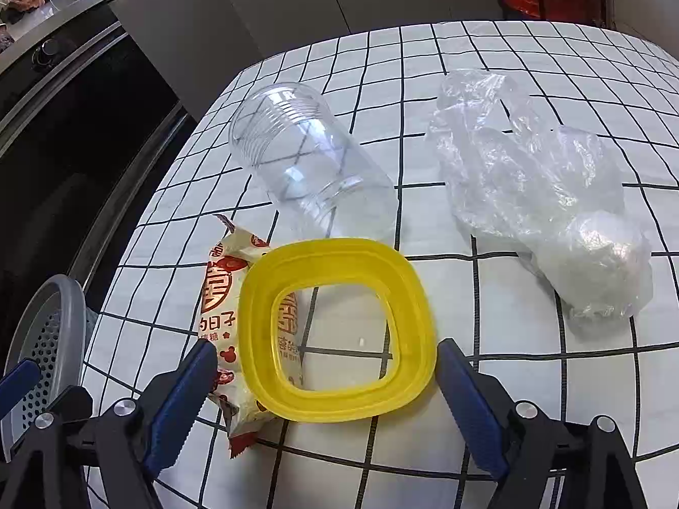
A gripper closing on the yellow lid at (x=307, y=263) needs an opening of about 0.07 metres.
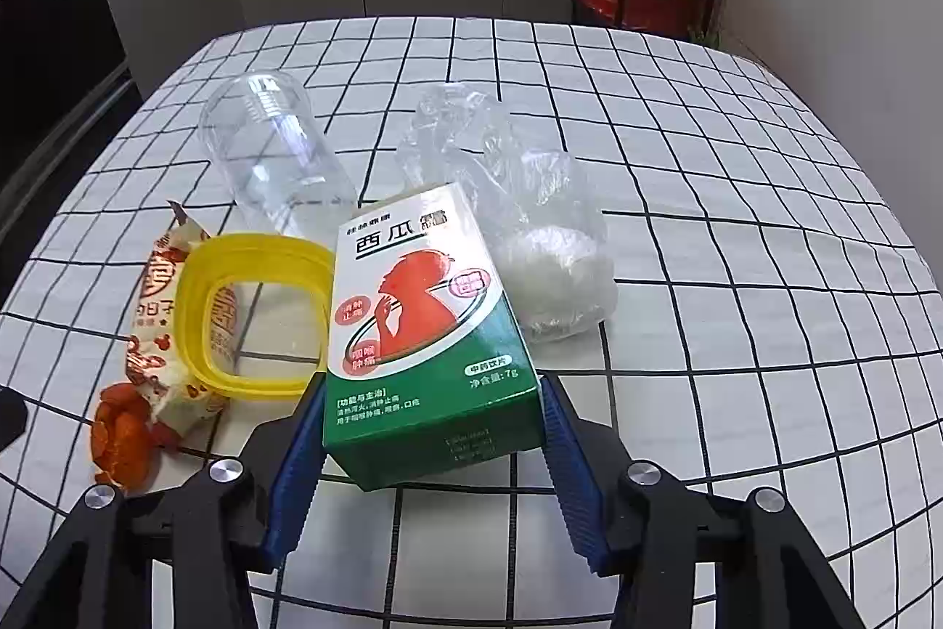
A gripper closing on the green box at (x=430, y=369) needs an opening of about 0.05 metres.
